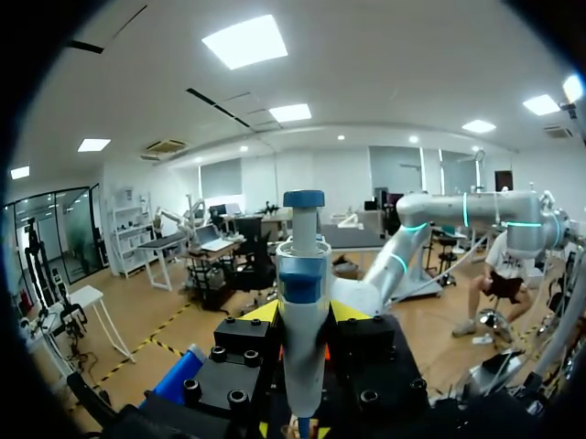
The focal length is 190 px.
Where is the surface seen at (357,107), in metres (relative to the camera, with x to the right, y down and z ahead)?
(0.880, -1.931, 2.568)

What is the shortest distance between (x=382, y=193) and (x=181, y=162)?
5.451 m

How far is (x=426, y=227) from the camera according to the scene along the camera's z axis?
54.4cm

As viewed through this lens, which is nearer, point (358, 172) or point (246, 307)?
point (246, 307)

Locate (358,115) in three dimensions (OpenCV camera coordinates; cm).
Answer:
(99.2, -199.6, 291.2)

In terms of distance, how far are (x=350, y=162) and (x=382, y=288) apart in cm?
503.8

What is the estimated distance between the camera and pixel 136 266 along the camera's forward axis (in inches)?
124.79

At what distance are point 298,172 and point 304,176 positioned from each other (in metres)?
0.220

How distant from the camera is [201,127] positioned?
2703mm

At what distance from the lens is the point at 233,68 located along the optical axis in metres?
1.299

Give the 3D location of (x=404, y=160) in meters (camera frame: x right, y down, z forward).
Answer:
(2.898, -1.942, 4.744)

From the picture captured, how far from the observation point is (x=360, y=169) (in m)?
4.959

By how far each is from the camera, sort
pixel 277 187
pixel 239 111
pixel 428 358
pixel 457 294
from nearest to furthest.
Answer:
pixel 428 358, pixel 457 294, pixel 239 111, pixel 277 187

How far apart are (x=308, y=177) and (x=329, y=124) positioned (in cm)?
195.6

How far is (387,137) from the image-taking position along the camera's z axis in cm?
388.7

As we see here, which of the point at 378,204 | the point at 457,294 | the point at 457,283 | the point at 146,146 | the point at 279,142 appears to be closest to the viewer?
the point at 457,294

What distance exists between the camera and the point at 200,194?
225.44 inches

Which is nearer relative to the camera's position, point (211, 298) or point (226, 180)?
point (211, 298)

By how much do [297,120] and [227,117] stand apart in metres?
1.271

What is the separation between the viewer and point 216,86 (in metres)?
1.597

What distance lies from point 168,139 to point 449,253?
16.619 ft

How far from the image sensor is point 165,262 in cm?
375.3

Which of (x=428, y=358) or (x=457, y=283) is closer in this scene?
(x=428, y=358)
